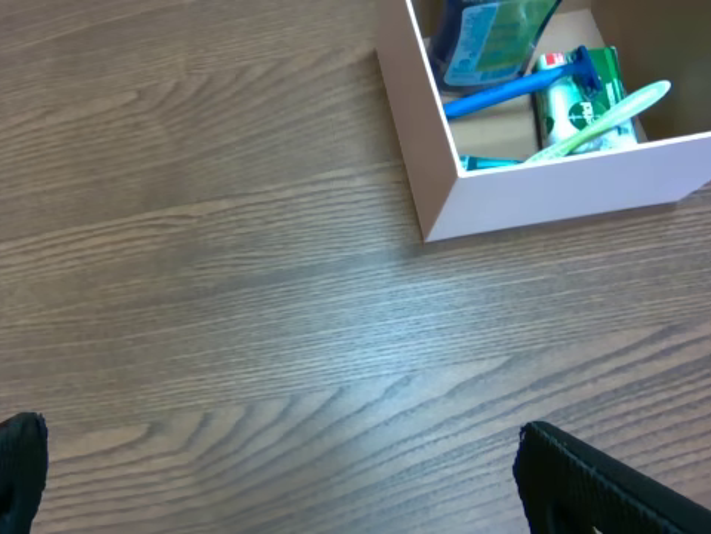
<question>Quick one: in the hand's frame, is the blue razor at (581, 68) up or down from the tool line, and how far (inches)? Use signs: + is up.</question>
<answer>2.0</answer>
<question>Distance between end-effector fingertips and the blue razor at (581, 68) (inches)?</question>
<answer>14.7</answer>
